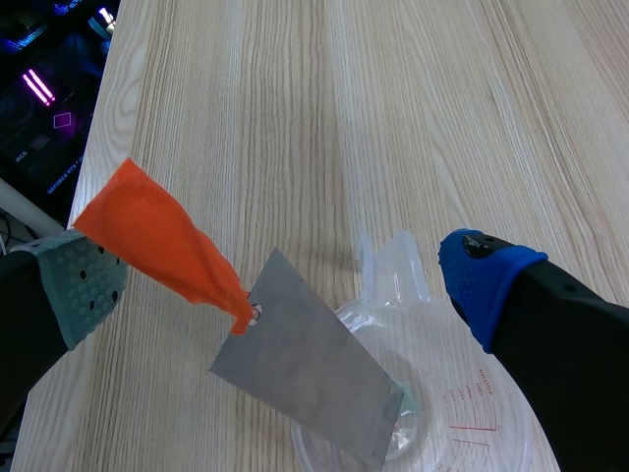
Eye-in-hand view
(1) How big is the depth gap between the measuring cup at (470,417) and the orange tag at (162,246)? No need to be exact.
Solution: about 0.14m
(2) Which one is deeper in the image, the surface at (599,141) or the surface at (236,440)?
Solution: the surface at (599,141)
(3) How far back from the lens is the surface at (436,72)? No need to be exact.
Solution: about 0.35m
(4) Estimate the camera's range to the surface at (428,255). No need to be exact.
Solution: about 0.27m
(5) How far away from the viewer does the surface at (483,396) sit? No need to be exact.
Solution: about 0.23m
